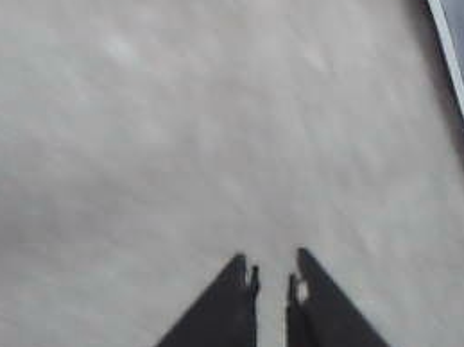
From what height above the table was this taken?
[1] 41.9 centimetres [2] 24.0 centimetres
[2]
